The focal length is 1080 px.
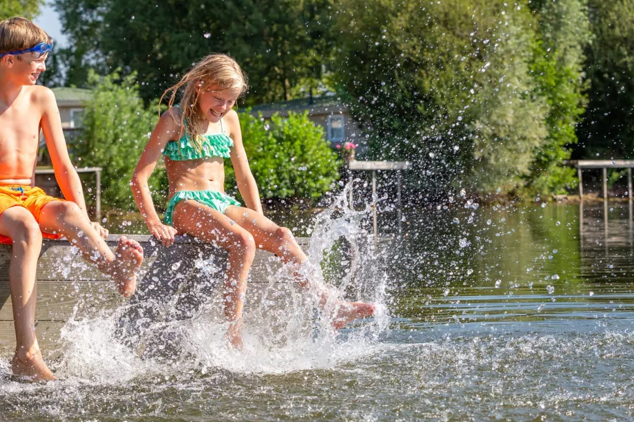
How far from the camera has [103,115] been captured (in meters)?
28.3

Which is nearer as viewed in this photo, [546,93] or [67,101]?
[546,93]

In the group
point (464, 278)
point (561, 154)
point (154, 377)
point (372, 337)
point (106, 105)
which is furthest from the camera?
point (561, 154)

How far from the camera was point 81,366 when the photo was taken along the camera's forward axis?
584 centimetres

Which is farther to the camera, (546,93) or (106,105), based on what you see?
(546,93)

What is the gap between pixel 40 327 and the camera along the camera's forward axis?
5.94 meters

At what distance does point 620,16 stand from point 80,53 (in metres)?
34.4

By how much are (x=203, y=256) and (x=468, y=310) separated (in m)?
2.84

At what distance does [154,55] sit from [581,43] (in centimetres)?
2281

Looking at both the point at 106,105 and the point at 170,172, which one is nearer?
the point at 170,172

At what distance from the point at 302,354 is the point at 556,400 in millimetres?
1725

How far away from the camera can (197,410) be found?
4.85 metres

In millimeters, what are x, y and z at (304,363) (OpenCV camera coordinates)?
(-71, 842, 5944)

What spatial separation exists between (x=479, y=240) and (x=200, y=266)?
1137cm

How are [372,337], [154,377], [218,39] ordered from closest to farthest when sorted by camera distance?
[154,377], [372,337], [218,39]

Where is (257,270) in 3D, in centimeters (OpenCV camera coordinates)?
(-34, 34, 615)

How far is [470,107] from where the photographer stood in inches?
1226

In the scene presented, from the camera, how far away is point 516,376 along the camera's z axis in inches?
214

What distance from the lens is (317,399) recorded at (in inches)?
198

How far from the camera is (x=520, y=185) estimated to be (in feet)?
109

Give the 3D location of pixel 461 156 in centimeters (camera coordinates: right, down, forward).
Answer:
(425, -161, 3152)

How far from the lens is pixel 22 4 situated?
135 ft

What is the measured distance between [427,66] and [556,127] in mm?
5847
